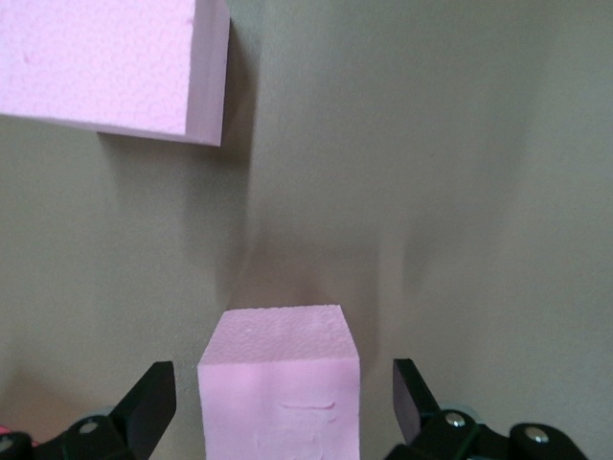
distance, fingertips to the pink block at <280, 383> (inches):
1.8
